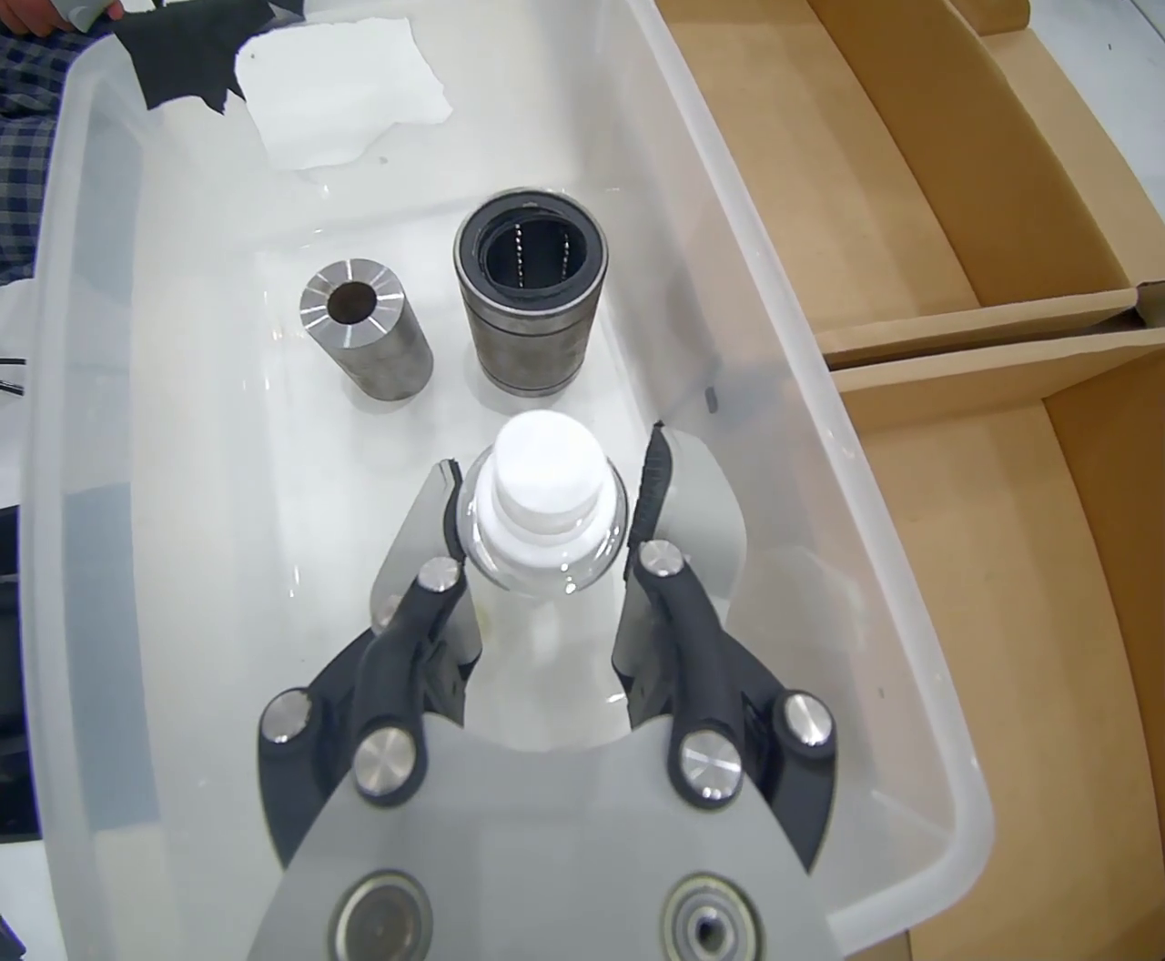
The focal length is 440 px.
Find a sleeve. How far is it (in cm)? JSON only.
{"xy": [369, 331], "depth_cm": 15.5}
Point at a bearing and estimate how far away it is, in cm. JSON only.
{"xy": [531, 298], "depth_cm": 13.9}
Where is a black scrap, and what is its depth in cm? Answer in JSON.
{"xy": [193, 46], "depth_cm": 13.2}
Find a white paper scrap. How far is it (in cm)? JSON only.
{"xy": [339, 91], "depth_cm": 16.1}
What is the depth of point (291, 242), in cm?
21.7
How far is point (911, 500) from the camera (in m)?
0.203
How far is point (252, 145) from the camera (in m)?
0.170
